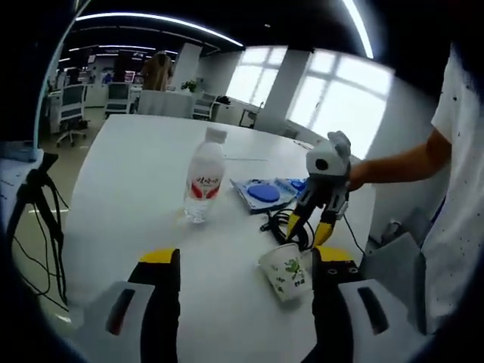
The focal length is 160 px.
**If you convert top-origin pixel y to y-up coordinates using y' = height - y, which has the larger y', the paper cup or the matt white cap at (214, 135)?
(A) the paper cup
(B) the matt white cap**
(B)

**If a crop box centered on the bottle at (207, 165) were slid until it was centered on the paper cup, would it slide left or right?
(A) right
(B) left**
(A)

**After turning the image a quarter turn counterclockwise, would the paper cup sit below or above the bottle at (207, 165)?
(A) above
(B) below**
(A)

